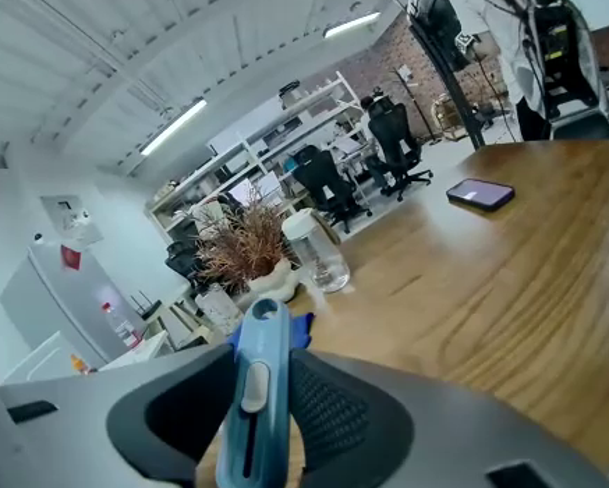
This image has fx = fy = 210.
Prompt: Which one's further back, the blue utility knife near x=255, y=406 or the surface at x=180, y=328?
Response: The surface at x=180, y=328.

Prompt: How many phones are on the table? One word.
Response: One

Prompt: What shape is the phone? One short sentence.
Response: It is a flat rectangle with rounded corners.

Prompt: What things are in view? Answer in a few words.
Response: Utility knife, phone, jar, dried plant, office chairs, shelves, fridge, wooden table.

